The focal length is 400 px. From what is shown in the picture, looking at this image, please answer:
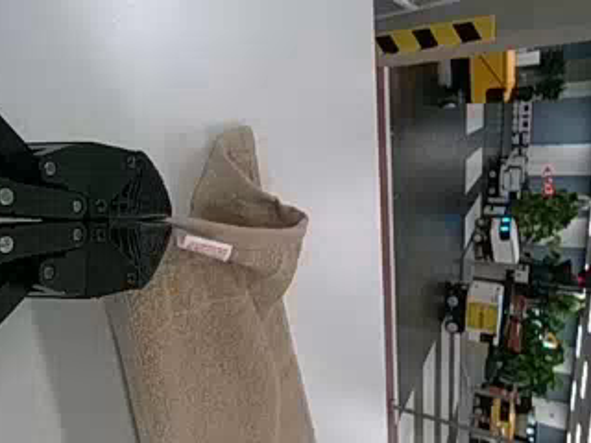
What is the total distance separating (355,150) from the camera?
0.498 meters

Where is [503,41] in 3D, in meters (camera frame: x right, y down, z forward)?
(1.024, -0.887, 1.925)

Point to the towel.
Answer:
(209, 351)

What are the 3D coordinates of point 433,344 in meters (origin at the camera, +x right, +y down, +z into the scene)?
(1.697, 1.514, 4.876)

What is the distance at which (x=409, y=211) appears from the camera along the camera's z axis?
3.718 metres

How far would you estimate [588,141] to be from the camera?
1263.9 centimetres

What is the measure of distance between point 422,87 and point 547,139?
12015 mm

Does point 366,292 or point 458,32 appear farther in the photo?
point 458,32

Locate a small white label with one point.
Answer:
(204,246)

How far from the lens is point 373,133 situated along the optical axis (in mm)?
542

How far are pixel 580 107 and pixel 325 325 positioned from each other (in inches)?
615.11

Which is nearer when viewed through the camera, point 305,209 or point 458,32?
point 305,209

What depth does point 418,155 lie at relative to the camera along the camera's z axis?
153.66 inches

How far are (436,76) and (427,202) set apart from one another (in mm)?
1390

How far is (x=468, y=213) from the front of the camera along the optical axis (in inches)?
263.04

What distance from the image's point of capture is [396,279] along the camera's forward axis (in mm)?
3496

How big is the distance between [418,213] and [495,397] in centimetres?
550.1

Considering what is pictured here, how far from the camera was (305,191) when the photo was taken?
0.411 m

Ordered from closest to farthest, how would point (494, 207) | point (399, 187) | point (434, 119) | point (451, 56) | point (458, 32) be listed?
point (458, 32), point (451, 56), point (399, 187), point (434, 119), point (494, 207)
